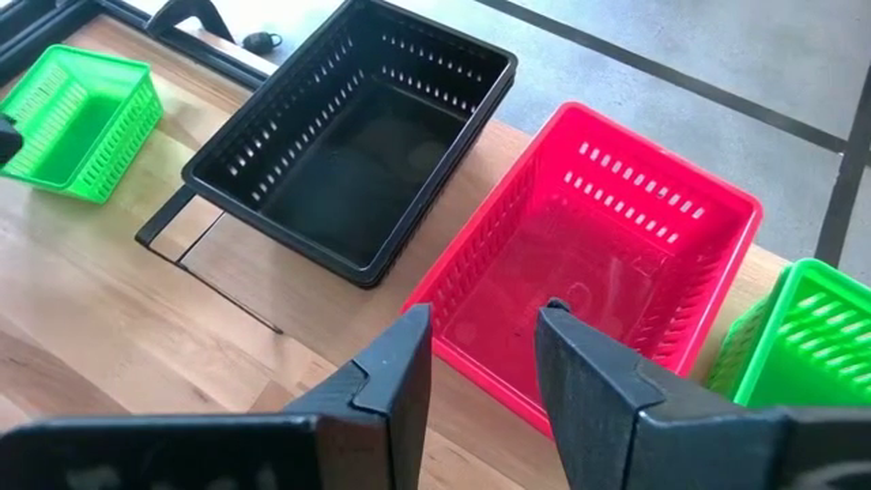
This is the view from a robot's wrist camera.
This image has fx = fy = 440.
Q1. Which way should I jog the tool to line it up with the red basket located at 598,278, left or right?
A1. Right.

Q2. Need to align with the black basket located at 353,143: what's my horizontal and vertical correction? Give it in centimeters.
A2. 7.2 centimeters left, 1.6 centimeters up.

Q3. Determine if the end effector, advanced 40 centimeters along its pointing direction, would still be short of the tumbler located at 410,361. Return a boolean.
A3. I'd need a view that shows the tumbler, and this one doesn't.

